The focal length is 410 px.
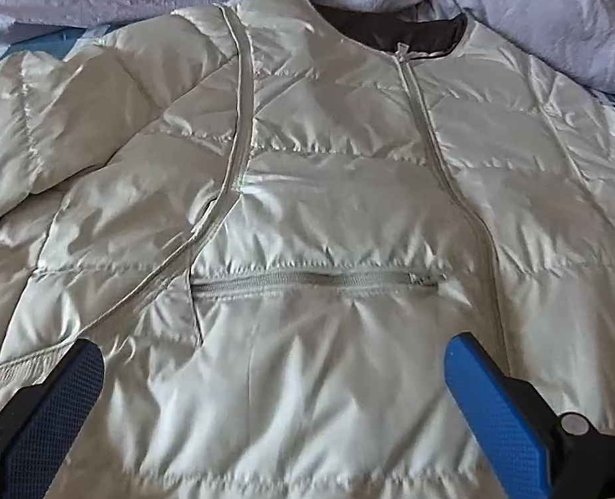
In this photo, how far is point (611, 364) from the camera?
0.175m

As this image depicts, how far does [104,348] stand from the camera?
17.3cm

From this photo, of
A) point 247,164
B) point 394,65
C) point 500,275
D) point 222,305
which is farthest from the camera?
point 394,65

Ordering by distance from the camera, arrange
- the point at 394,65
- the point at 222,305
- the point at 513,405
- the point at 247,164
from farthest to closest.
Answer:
the point at 394,65 → the point at 247,164 → the point at 222,305 → the point at 513,405

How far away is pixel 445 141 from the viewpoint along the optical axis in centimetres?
31.0

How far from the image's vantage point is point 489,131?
1.058 feet

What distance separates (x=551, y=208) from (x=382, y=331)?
0.168 meters

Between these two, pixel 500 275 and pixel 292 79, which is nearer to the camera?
pixel 500 275

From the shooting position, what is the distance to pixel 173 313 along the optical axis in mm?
188

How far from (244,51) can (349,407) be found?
30.5 cm

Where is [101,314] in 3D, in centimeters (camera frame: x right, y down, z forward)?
(-10.0, 3.3, 18.2)

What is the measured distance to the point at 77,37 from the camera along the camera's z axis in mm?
367

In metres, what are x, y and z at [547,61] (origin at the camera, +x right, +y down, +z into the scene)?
(0.316, -0.233, 0.423)

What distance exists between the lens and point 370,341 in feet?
0.571

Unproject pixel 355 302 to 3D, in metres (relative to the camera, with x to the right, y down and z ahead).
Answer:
(0.022, 0.024, 0.188)

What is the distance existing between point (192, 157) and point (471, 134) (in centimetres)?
22.4

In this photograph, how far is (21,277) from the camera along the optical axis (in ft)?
0.646

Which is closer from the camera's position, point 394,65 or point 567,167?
point 567,167

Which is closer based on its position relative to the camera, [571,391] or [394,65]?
[571,391]

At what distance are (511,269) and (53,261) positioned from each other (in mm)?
264

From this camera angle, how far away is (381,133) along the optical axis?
29.5cm

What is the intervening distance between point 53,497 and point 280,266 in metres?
0.159

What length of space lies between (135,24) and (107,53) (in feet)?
0.222
